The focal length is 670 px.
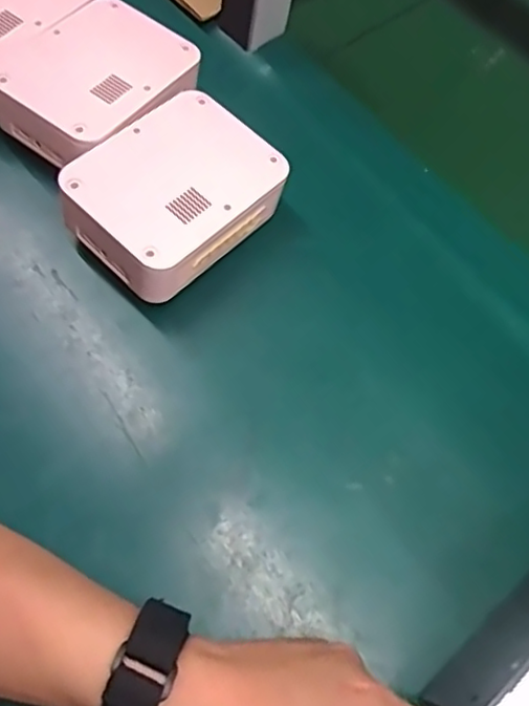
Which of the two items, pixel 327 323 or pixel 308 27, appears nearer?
pixel 327 323

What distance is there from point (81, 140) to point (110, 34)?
9.6 cm

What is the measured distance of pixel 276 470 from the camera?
0.411 meters

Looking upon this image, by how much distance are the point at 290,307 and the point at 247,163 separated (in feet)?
0.327

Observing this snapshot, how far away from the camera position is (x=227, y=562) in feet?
1.279

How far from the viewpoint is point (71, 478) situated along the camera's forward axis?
1.309 feet

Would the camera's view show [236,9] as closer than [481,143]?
Yes

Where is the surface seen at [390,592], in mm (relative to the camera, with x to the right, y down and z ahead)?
(69, 131, 391)

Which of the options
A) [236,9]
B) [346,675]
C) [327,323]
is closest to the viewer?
[346,675]

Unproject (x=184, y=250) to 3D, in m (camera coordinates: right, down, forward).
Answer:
(-0.048, -0.062, 0.394)

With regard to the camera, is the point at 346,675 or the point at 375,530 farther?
the point at 375,530

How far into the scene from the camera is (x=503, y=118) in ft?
1.887

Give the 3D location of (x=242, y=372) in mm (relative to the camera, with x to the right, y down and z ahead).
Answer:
(-14, 12, 429)

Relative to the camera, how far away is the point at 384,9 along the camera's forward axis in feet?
1.889

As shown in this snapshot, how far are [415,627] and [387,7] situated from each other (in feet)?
1.638

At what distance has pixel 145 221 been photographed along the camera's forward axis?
39.1 centimetres

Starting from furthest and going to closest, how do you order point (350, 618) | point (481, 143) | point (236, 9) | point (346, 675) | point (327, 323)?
point (481, 143) > point (236, 9) > point (327, 323) > point (350, 618) > point (346, 675)

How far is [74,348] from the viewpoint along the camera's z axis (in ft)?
1.386

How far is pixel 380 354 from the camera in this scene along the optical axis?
1.457 ft

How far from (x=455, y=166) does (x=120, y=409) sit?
0.359 metres

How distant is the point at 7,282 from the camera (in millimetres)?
431

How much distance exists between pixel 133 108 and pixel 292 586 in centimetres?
30.9

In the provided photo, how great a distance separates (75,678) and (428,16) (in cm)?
58.1
